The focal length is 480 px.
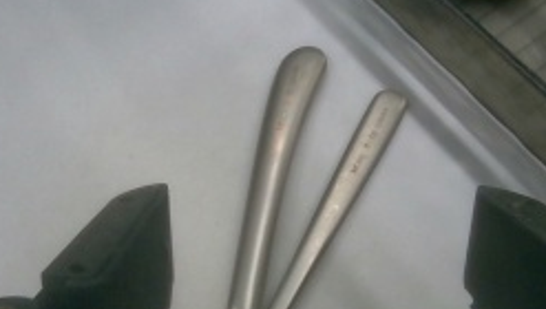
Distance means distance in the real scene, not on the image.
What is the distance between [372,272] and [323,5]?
0.370ft

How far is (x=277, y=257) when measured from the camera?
166 mm

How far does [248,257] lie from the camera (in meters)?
0.164

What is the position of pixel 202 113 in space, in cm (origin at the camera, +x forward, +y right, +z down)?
(19.1, -2.8, -1.6)

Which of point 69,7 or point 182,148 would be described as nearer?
point 182,148

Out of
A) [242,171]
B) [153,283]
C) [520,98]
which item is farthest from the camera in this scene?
[242,171]

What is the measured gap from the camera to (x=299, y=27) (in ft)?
0.665

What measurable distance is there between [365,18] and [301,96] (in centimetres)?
4.6

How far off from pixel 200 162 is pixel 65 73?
7.3 centimetres

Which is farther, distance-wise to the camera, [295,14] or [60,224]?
[295,14]

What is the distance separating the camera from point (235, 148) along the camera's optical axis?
18.4cm

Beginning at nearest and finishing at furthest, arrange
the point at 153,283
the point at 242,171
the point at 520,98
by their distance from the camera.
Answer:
the point at 153,283 < the point at 520,98 < the point at 242,171

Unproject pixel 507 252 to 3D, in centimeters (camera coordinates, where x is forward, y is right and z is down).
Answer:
(8.4, 4.2, 1.8)

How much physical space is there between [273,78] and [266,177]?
0.142ft

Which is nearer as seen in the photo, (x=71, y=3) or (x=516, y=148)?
(x=516, y=148)

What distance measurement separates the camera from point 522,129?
16.7 centimetres

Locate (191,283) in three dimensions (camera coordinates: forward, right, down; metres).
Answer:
(0.165, -0.028, 0.045)

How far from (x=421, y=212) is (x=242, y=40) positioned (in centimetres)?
10.0

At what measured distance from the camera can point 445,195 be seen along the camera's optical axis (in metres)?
0.170

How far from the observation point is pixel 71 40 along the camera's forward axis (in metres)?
0.210

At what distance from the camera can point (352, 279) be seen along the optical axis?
0.161m

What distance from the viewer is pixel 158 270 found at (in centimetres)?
8.8
